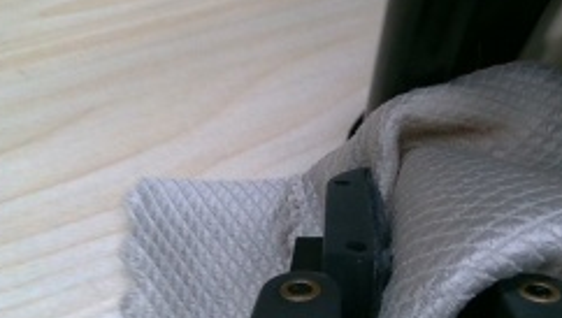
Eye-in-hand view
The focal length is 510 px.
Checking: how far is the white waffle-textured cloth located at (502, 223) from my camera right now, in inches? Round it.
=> Around 3 inches.
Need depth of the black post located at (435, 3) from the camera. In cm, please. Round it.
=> It's roughly 9 centimetres from the lens.
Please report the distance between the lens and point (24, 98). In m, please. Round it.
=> About 0.16 metres.
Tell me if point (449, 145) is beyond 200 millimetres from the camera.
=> no
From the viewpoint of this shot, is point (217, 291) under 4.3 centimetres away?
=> no
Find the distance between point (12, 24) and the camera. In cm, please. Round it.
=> Maybe 18 centimetres.
